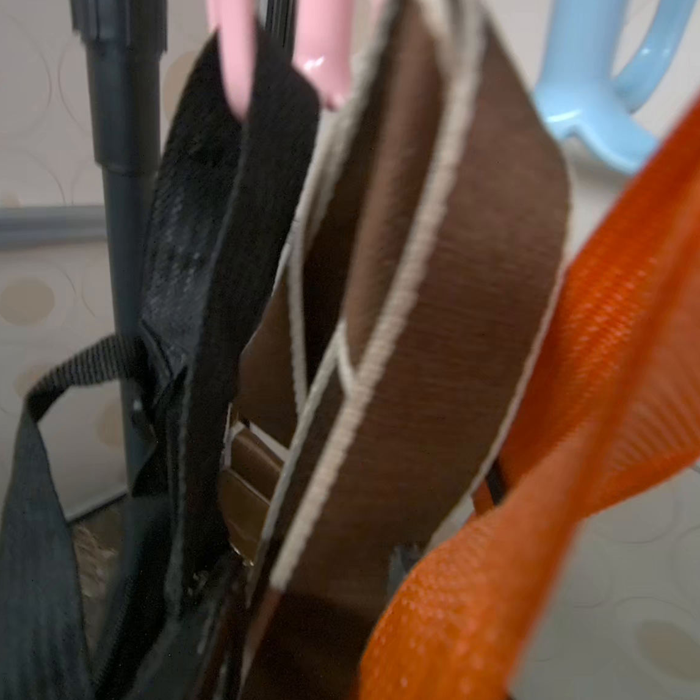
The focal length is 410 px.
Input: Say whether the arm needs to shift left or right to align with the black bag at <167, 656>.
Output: Hmm, left.
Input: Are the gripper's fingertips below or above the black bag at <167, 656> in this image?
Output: In the image, the gripper's fingertips are above the black bag at <167, 656>.
